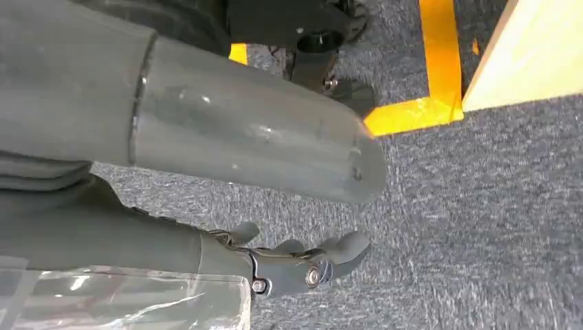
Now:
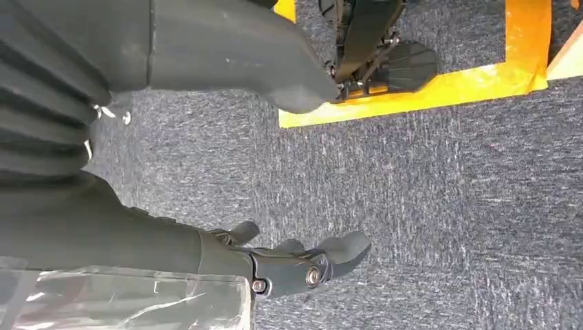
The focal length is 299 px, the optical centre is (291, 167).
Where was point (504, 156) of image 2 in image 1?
[436, 177]
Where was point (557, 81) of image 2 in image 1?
[470, 112]
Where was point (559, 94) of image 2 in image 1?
[473, 123]
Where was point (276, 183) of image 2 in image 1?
[235, 213]
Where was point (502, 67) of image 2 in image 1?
[428, 101]
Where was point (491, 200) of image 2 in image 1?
[430, 217]
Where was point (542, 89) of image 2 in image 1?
[460, 119]
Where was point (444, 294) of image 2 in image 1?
[398, 308]
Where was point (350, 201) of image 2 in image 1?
[308, 226]
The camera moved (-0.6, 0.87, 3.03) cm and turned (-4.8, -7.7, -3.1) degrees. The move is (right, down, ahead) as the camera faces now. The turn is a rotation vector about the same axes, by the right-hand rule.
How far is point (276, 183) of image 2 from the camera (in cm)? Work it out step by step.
Same point in image 1: (235, 213)
Lens distortion: small
Without the rotation = (235, 213) rotated by (4.8, 7.7, 3.1) degrees = (274, 185)
Disparity in x = 274 - 276 = -2 px, too small to triangulate
Depth: about 73.2 cm
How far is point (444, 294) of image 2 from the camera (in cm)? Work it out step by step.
Same point in image 1: (398, 308)
Lens distortion: small
Without the rotation = (398, 308) rotated by (4.8, 7.7, 3.1) degrees = (433, 292)
Disparity in x = 433 - 444 = -11 px
Pixels from centre = 433 - 291 = 142 px
Depth = (focal length * move right - pixels from centre * move ahead) / disparity = (299 * (-0.6) - 142 * 3.03) / (-11) = (-179.4 - 430.26) / (-11) = -609.66 / (-11) = 55.4 cm
